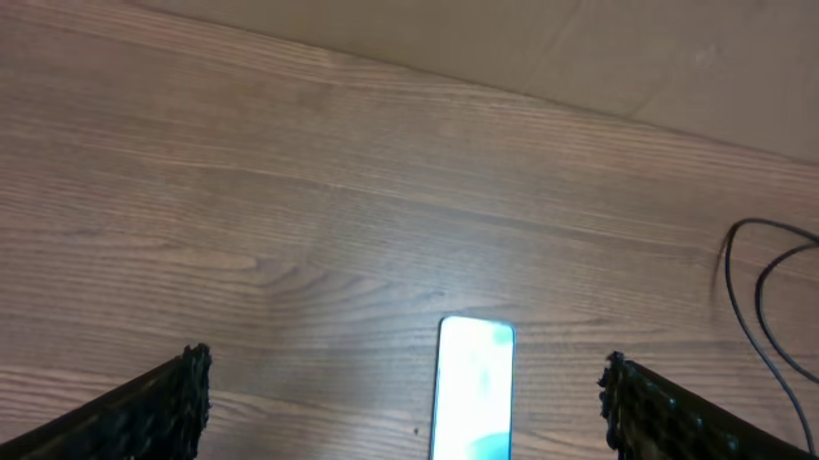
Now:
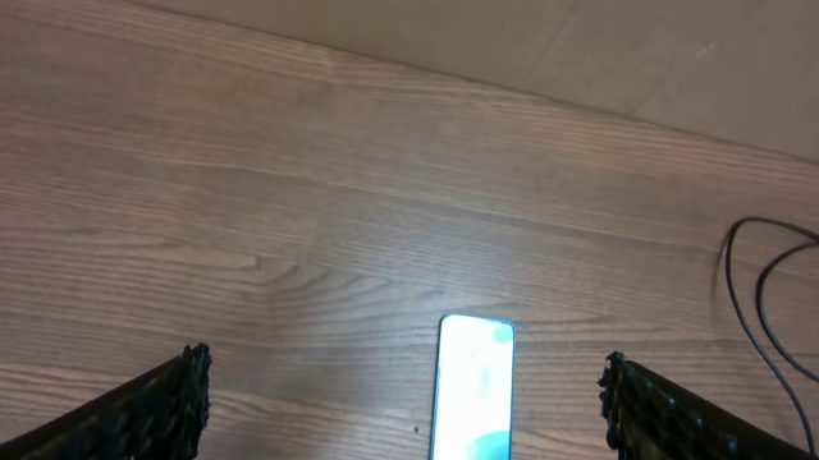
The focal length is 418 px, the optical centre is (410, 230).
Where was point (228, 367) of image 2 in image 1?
[227, 368]
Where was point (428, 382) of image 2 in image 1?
[427, 384]
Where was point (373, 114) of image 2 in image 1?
[372, 116]
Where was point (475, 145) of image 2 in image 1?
[475, 146]
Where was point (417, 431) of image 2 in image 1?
[417, 432]
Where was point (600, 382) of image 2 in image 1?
[600, 382]
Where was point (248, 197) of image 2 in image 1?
[248, 199]
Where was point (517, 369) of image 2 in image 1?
[517, 371]
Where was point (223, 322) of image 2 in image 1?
[223, 324]
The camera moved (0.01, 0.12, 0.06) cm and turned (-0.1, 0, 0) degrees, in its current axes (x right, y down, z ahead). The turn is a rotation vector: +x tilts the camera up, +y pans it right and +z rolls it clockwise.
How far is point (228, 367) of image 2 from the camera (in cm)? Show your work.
In image 1: (227, 368)
Lens distortion: small
Corrected for the turn = (227, 368) rotated by (0.1, 0, 0) degrees = (227, 367)
Shift in x = 227 - 228 = -1 px, too small to triangulate
Depth ≈ 36.9 cm
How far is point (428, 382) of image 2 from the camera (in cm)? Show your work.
In image 1: (427, 384)
Lens distortion: small
Corrected for the turn = (427, 384) rotated by (0.1, 0, 0) degrees = (427, 383)
Shift in x = 427 - 428 = -1 px, too small to triangulate
Depth ≈ 39.4 cm
